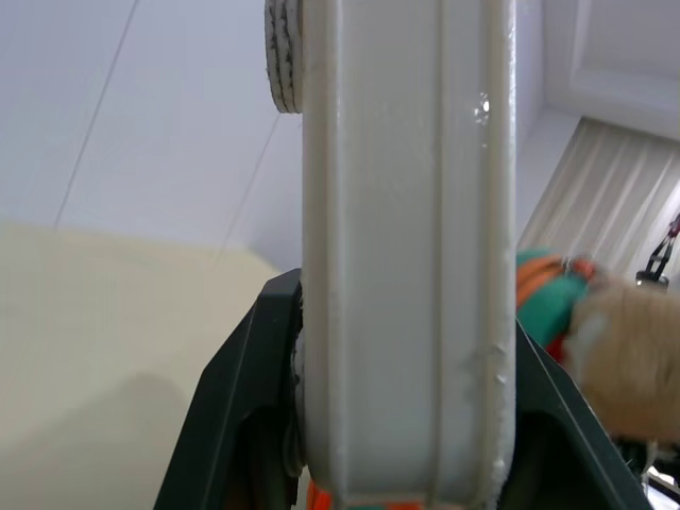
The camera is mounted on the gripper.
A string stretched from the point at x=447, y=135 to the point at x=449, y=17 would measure 17 mm.
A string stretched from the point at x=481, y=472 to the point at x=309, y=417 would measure 26 mm.
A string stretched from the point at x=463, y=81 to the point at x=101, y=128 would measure 689 mm.
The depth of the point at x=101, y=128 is 616 mm.
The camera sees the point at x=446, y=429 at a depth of 59 mm.
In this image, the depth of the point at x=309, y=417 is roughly 62 mm.
